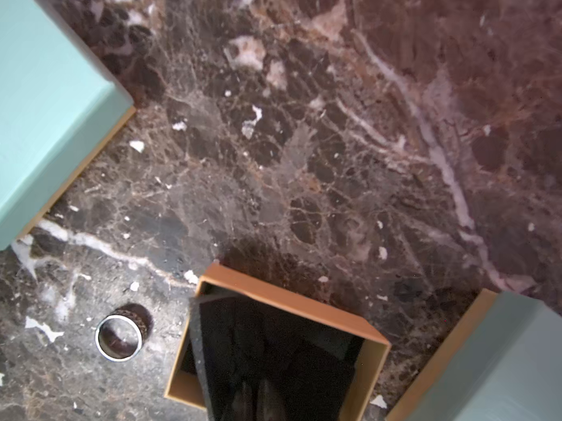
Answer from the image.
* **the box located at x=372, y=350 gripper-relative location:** right: 50mm; up: 1mm; forward: 20mm
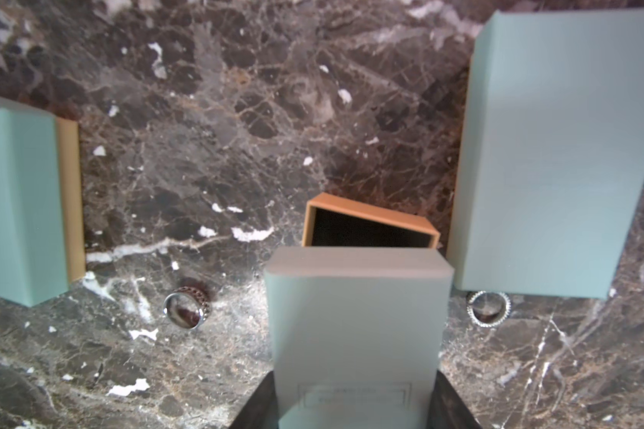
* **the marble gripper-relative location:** left: 47mm; up: 84mm; forward: 59mm
